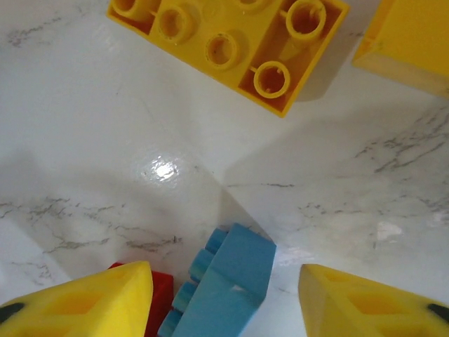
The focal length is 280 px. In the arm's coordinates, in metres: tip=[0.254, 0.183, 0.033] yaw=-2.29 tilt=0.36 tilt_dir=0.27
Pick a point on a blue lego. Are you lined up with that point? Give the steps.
Blue lego: at (235, 277)
Spot straight below the gripper: (226, 277)
Gap right in the picture ≈ 0.005 m
Gap up in the picture ≈ 0.007 m
Picture right, in the arm's axes = (cos(yaw), sin(yaw)) = (cos(-2.29), sin(-2.29)) = (-0.659, -0.752)
Picture up, in the arm's axes = (-sin(yaw), cos(yaw)) = (0.752, -0.659)
Move = gap right × picture right + gap up × picture up = 0.005 × (-0.659, -0.752) + 0.007 × (0.752, -0.659) = (0.002, -0.008) m
Goal = tip + move = (0.254, 0.183) + (0.002, -0.008) = (0.256, 0.175) m
Distance to move = √(0.002² + (-0.008)²) = 0.008 m
Lined up (within 0.02 m)? 0.008 < 0.02, so yes
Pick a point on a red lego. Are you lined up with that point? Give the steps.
Red lego: at (160, 293)
Spot straight below the gripper: (226, 277)
Gap right in the picture ≈ -0.033 m
Gap up in the picture ≈ -0.021 m
Picture right, in the arm's axes = (cos(yaw), sin(yaw)) = (cos(-2.29), sin(-2.29)) = (-0.659, -0.752)
Picture up, in the arm's axes = (-sin(yaw), cos(yaw)) = (0.752, -0.659)
Move = gap right × picture right + gap up × picture up = -0.033 × (-0.659, -0.752) + (-0.021) × (0.752, -0.659) = (0.006, 0.039) m
Goal = tip + move = (0.254, 0.183) + (0.006, 0.039) = (0.260, 0.222) m
Distance to move = √(0.006² + 0.039²) = 0.039 m
Lined up (within 0.02 m)? 0.039 ≥ 0.02, so no
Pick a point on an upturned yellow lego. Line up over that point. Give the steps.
Upturned yellow lego: at (231, 38)
Spot straight below the gripper: (226, 277)
Gap right in the picture ≈ 0.002 m
Gap up in the picture ≈ 0.074 m
Picture right, in the arm's axes = (cos(yaw), sin(yaw)) = (cos(-2.29), sin(-2.29)) = (-0.659, -0.752)
Picture up, in the arm's axes = (-sin(yaw), cos(yaw)) = (0.752, -0.659)
Move = gap right × picture right + gap up × picture up = 0.002 × (-0.659, -0.752) + 0.074 × (0.752, -0.659) = (0.054, -0.050) m
Goal = tip + move = (0.254, 0.183) + (0.054, -0.050) = (0.308, 0.133) m
Distance to move = √(0.054² + (-0.050)²) = 0.074 m
Lined up already (within 0.02 m)? 0.074 ≥ 0.02, so no
